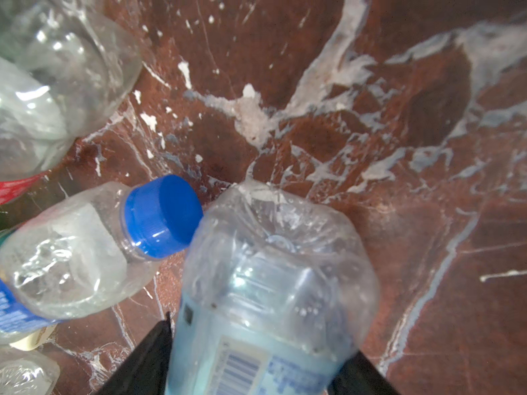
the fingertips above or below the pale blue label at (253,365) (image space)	Above.
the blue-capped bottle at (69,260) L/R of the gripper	Left.
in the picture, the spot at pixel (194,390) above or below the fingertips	Below.
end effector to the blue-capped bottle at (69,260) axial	9 millimeters.
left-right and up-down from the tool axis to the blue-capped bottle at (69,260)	67 millimeters left; 29 millimeters up.
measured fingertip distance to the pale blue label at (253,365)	29 millimeters.
